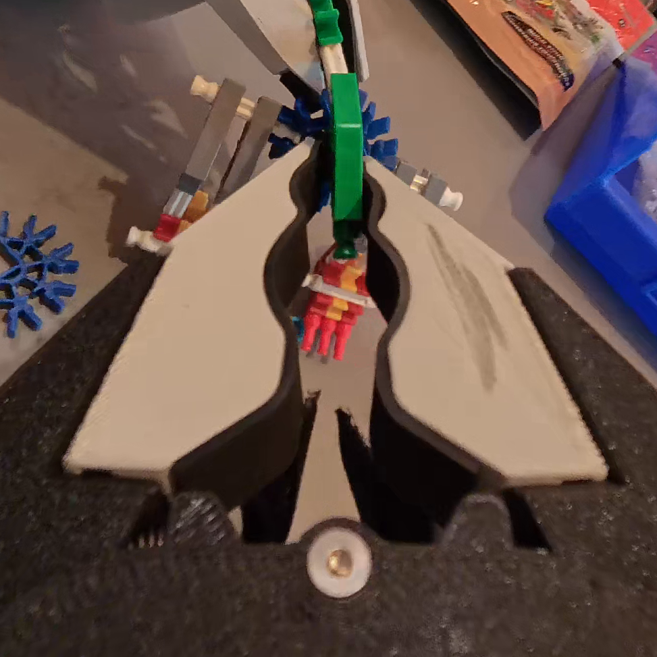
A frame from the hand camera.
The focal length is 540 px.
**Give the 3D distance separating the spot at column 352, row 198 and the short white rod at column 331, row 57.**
~4.2 cm

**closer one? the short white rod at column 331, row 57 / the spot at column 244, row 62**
The short white rod at column 331, row 57

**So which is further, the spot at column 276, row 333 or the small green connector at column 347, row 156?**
The small green connector at column 347, row 156

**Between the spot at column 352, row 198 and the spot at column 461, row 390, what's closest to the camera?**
The spot at column 461, row 390

